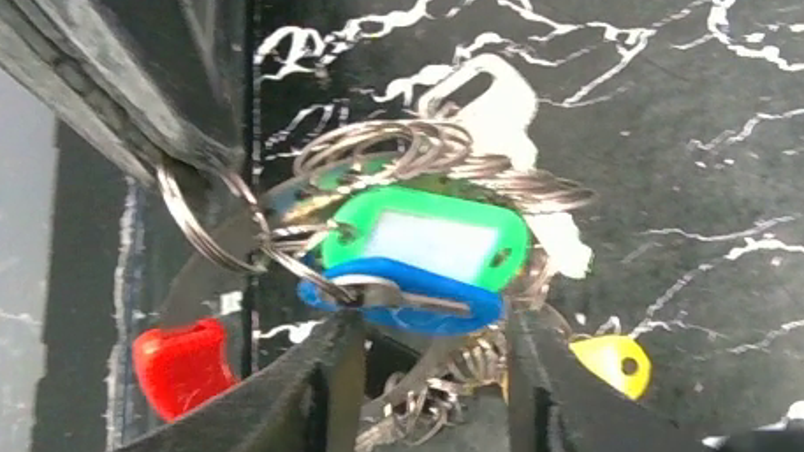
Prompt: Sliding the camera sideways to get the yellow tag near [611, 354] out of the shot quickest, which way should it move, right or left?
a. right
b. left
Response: b

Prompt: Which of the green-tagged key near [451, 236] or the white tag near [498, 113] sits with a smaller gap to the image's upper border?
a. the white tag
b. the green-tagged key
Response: a

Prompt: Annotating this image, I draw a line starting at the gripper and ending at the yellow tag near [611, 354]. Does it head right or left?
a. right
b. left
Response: a

